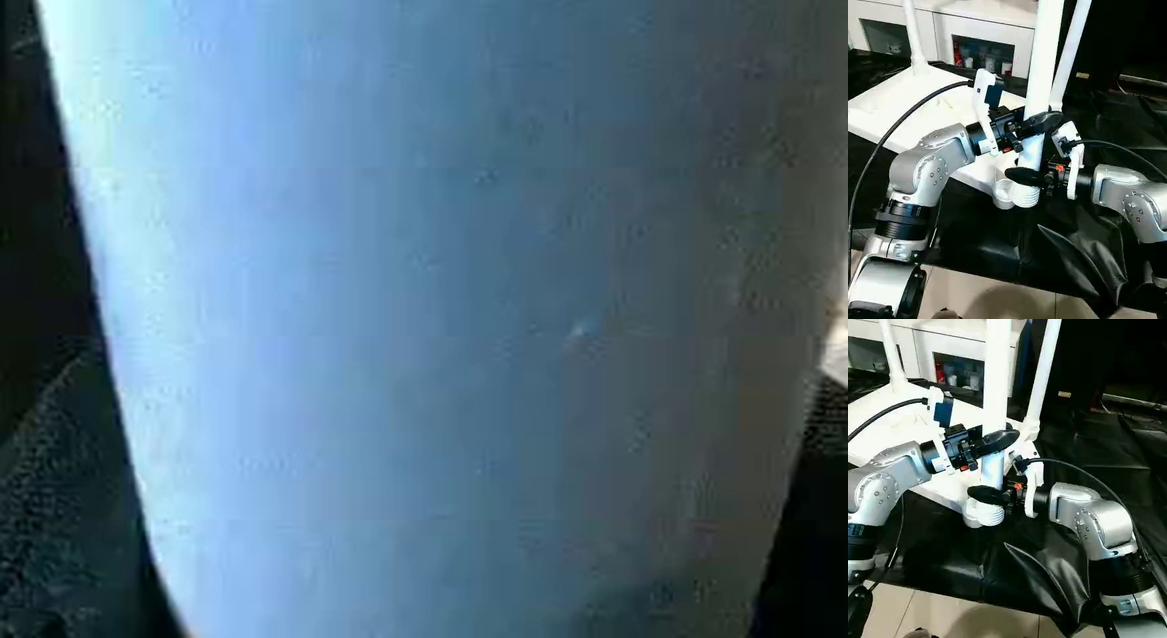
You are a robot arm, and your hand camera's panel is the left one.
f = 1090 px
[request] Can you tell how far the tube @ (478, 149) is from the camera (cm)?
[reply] 5.1 cm
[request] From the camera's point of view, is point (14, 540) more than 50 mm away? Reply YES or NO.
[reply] YES
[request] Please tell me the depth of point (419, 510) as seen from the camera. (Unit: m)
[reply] 0.062 m
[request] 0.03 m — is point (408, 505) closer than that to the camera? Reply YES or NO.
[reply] NO
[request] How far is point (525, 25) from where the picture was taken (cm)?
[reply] 4.8 cm
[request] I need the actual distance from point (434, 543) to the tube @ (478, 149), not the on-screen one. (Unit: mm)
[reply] 25 mm
